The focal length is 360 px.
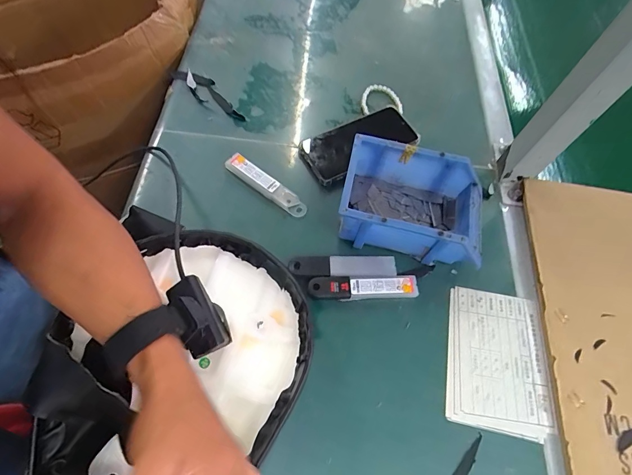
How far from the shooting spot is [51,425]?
0.283m

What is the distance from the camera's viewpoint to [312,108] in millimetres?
569

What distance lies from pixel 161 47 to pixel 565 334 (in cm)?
69.3

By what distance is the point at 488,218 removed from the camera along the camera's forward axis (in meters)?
0.500

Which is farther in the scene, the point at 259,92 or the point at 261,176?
the point at 259,92

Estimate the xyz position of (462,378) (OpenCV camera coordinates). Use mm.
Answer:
(160, 154, 393)

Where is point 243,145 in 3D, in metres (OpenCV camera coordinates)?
(-0.105, -0.133, 0.521)

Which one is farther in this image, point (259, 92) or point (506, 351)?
point (259, 92)

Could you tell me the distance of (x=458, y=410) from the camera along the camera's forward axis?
1.235 feet

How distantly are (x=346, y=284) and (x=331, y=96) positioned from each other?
1.042ft

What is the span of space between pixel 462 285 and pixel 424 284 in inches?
1.93

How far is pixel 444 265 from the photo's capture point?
0.446 meters

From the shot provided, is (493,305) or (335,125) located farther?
(335,125)

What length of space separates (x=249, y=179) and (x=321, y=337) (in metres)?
0.223

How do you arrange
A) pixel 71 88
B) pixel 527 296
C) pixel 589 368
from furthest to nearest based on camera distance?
pixel 71 88
pixel 527 296
pixel 589 368

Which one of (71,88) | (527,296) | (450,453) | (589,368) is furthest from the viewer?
(71,88)

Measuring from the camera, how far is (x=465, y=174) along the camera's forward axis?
1.464 feet

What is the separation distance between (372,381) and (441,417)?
3.07 inches

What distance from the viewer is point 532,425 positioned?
376 millimetres

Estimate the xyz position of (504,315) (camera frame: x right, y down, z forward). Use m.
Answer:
(0.225, 0.092, 0.428)

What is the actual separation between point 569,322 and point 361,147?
316mm

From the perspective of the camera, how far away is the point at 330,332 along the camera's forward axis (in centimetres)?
40.2

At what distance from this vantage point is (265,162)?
516 mm
